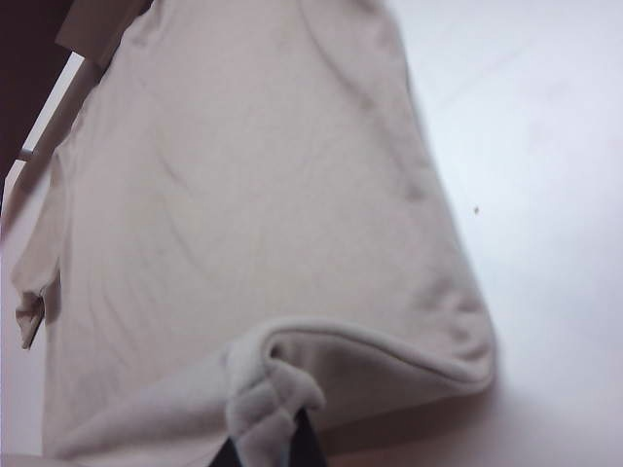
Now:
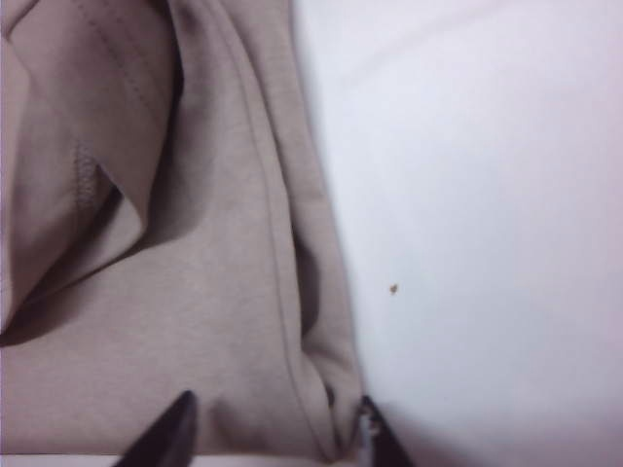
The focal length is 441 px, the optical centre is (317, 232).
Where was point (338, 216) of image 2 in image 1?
[438, 178]
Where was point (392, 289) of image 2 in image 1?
[475, 210]
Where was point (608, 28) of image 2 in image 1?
[572, 53]
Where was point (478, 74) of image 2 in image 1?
[509, 88]
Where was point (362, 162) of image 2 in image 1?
[451, 147]
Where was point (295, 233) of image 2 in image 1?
[413, 191]
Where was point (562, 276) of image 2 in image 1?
[567, 175]
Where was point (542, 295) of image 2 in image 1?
[558, 188]
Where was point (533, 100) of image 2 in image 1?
[539, 93]
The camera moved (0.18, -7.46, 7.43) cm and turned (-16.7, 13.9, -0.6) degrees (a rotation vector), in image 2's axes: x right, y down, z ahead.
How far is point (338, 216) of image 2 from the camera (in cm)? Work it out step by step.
Match in image 1: (438, 178)
Lens distortion: small
Corrected for the turn = (438, 178) rotated by (16.7, -13.9, 0.6) degrees = (334, 44)
Disparity in y = 44 - 216 = -172 px
Pixels from centre = 44 - 232 = -188 px
Depth = (focal length × move down - pixels from centre × move ahead) / disparity = (441 × (-7.46) - (-188) × 7.43) / (-172) = (-3289.86 - (-1396.84)) / (-172) = -1893.02 / (-172) = 11.0 cm
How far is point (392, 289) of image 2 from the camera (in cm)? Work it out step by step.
Match in image 1: (475, 210)
Lens distortion: small
Corrected for the turn = (475, 210) rotated by (16.7, -13.9, 0.6) degrees = (368, 81)
Disparity in y = 81 - 289 = -208 px
Pixels from centre = 81 - 232 = -151 px
Depth = (focal length × move down - pixels from centre × move ahead) / disparity = (441 × (-7.46) - (-151) × 7.43) / (-208) = (-3289.86 - (-1121.93)) / (-208) = -2167.93 / (-208) = 10.4 cm
